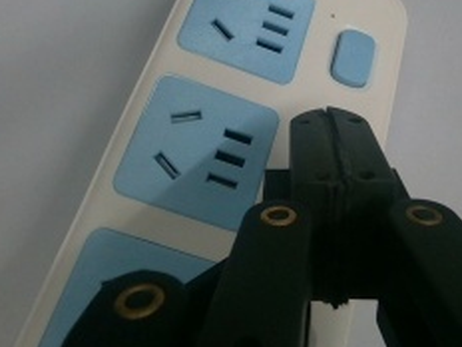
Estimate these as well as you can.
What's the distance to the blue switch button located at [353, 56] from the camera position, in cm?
13.0 centimeters from the camera.

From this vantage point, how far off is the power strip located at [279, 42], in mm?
127 millimeters, roughly.

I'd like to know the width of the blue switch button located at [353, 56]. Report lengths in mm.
11 millimeters

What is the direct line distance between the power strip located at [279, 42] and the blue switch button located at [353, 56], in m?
Straight line: 0.023 meters.

